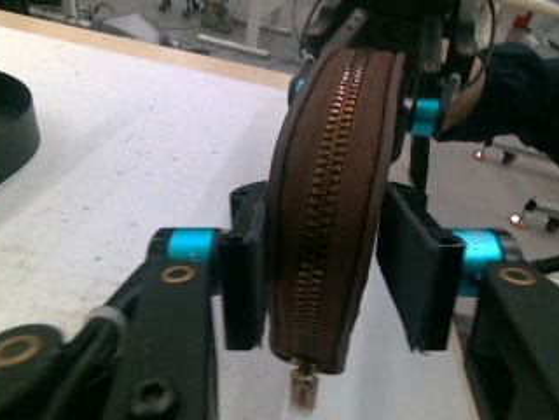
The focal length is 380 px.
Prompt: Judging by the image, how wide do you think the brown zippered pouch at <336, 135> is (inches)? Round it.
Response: ~1 inch

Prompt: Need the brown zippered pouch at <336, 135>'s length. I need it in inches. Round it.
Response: ~4 inches

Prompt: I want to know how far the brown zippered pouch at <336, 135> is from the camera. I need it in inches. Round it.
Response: ~4 inches

